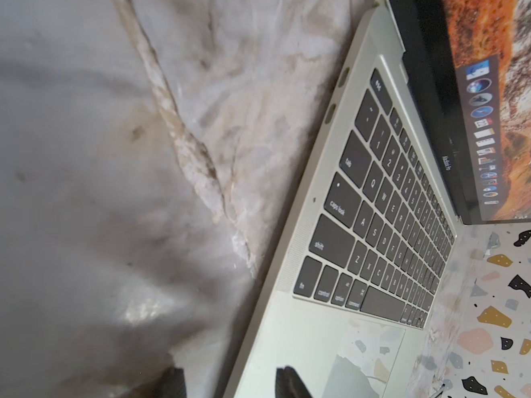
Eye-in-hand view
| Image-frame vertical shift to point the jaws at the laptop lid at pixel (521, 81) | Up |
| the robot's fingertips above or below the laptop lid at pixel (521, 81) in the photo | Below |
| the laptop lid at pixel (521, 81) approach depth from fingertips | 8.8 cm |
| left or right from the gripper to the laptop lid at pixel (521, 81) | Right |
